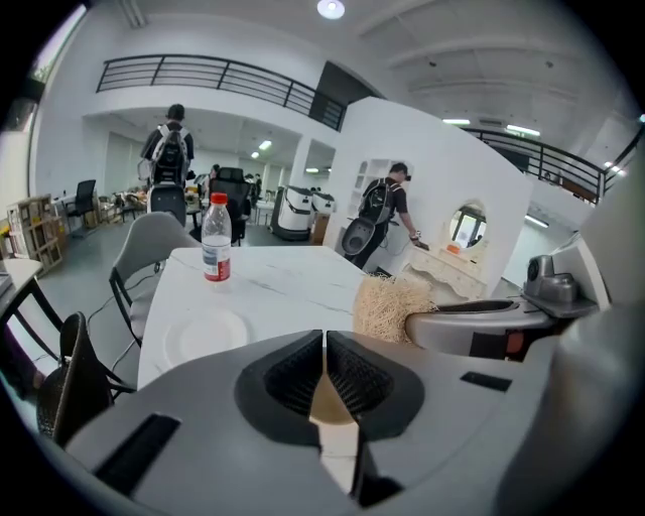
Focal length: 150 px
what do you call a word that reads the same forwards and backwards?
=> It's called a palindrome.
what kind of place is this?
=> A large indoor open office or lab space
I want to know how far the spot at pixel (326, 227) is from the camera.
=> 3.03 m.
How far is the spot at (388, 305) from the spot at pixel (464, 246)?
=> 2.17 m.
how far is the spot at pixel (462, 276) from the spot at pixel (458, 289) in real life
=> 0.14 m.
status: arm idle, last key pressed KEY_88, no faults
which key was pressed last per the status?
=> KEY_88
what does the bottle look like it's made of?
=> Clear plastic
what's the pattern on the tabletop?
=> It's white with thin grey marble-like veins.
